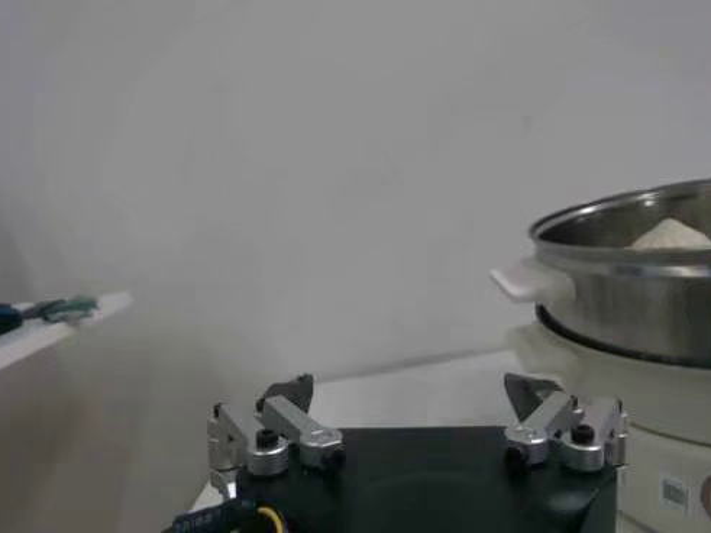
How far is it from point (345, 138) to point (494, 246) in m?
0.261

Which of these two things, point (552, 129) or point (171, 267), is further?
point (171, 267)

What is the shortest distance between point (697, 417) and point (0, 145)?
883mm

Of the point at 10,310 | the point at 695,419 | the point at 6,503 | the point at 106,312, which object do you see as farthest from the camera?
the point at 6,503

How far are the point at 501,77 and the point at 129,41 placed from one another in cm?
50.8

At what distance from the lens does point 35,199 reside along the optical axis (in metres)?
0.726

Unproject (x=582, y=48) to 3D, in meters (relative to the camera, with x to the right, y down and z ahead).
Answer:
(0.301, -0.288, 0.610)

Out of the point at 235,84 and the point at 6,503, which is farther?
the point at 6,503

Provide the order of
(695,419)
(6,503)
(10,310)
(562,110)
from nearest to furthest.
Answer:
(695,419)
(10,310)
(562,110)
(6,503)

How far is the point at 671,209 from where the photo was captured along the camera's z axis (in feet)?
1.490

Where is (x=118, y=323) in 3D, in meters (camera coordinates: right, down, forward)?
(-0.367, 0.089, 0.758)

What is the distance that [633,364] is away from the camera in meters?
0.288

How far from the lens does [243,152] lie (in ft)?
2.241

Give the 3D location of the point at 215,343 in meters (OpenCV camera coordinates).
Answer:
(-0.216, 0.120, 0.750)

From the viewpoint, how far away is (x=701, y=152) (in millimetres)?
626

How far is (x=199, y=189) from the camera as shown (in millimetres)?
701

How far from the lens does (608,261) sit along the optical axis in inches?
11.39

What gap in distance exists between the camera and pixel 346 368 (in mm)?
735

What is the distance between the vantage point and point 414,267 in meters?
0.693

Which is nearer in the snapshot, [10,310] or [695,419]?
[695,419]

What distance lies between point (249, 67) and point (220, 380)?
46.7 cm

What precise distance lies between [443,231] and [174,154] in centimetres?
39.9

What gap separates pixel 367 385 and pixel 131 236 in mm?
412
